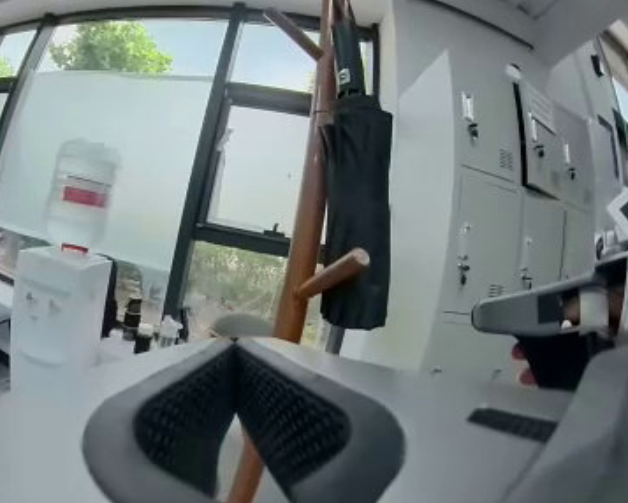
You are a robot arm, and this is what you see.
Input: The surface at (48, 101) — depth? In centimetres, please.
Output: I'd estimate 103.8 centimetres.
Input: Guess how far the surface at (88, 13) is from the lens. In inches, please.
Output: Depth: 40.3 inches.
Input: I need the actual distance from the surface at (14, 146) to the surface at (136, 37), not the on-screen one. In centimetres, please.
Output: Estimated: 121.8 centimetres.
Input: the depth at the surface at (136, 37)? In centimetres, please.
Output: Around 116.6 centimetres.
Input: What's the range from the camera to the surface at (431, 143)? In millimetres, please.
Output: 933 millimetres, roughly.
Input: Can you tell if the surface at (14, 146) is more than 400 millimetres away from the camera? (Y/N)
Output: Y
